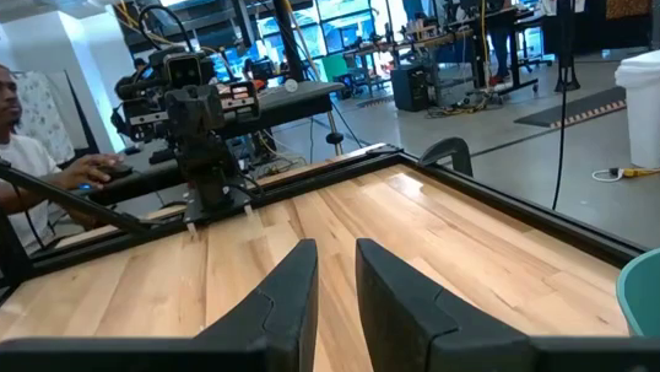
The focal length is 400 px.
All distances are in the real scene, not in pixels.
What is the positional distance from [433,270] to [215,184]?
0.430 m

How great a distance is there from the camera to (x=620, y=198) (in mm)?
2119

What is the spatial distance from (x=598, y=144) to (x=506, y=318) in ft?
10.085

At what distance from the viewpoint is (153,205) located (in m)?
0.930

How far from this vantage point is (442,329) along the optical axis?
6.2 centimetres

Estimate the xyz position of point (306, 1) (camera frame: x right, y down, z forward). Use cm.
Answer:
(-32.0, -239.0, 513.5)

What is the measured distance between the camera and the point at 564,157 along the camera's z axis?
9.095 feet

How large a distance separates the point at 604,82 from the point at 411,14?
2229 mm

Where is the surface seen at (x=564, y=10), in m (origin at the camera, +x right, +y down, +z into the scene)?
(2.614, -1.961, 4.595)

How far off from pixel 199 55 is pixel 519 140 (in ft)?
10.436

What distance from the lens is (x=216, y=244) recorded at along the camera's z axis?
0.624 meters

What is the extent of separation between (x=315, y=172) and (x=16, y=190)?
0.548 metres

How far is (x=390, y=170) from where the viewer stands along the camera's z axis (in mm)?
768

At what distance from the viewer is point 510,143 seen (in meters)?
3.258

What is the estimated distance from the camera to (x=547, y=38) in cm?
482.2

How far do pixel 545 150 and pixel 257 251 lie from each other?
2.902 metres

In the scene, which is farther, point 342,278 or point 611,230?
point 611,230

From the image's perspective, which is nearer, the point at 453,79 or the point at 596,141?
the point at 596,141

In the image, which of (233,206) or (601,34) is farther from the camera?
(601,34)

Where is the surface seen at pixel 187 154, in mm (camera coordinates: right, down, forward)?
(-241, -54, 653)

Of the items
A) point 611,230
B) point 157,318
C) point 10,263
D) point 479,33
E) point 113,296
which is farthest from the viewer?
point 479,33

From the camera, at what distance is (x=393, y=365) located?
0.078 metres

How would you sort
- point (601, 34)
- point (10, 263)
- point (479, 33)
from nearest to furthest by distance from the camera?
1. point (10, 263)
2. point (479, 33)
3. point (601, 34)
